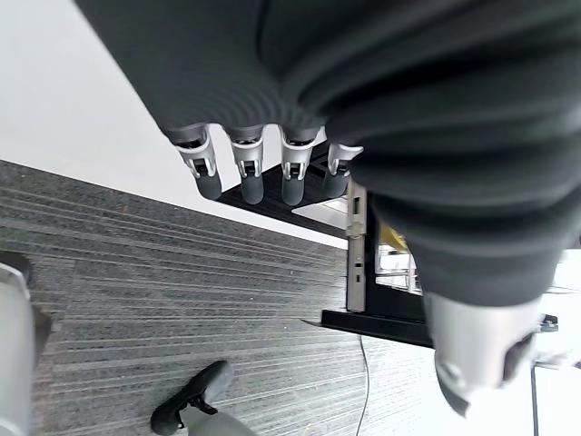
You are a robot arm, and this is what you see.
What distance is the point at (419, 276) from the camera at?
That's 3.1 inches.
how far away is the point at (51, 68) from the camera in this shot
The point at (51, 68) sits about 11.2 inches away.
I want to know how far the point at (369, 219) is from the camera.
The camera is 14.6 inches from the point at (369, 219).
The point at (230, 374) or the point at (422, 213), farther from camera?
That's the point at (230, 374).
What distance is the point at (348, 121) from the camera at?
Estimated at 2.6 inches.
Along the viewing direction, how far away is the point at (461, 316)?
Around 2.9 inches.
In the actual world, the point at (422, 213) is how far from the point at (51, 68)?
About 15.2 inches apart.
